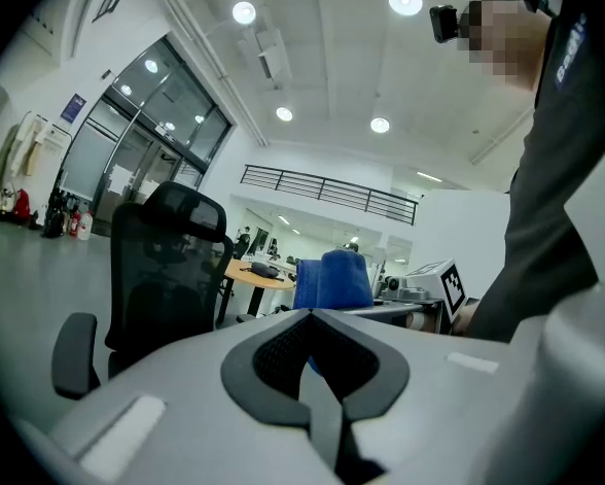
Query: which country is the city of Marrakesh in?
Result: Marrakesh is in Morocco.
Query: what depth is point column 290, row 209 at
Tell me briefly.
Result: Looks like 4.85 metres.
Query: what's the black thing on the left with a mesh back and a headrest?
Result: an office chair
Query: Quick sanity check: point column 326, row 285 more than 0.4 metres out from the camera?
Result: no
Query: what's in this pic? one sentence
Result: A fisheye view from a gripper camera in a bright white-walled workspace, with a black mesh office chair, a desk area and a person standing at the right.
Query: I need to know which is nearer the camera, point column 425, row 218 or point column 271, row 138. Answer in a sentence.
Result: That would be point column 425, row 218.
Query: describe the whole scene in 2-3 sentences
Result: This is a wide-angle view of a high-ceilinged indoor workspace with white walls, a grey floor and round ceiling lights. A black office chair stands on the left near large glass doors, with something blue and tables in the middle and a black railing above. A person in dark clothes is at the right edge, and dark gripper jaws are in the foreground.
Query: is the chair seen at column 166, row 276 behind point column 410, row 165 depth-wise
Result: no
